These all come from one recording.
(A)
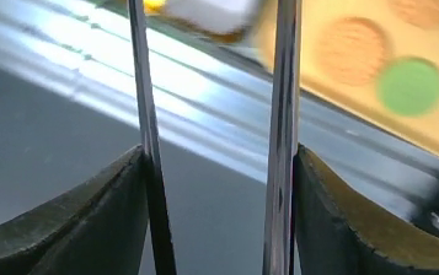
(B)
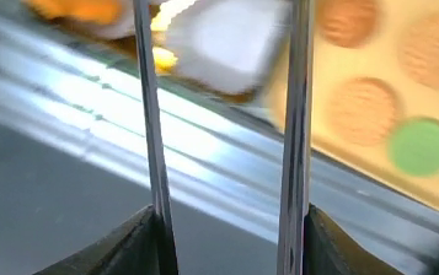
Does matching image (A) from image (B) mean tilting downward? yes
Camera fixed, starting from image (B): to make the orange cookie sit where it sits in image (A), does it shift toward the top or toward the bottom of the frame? toward the top
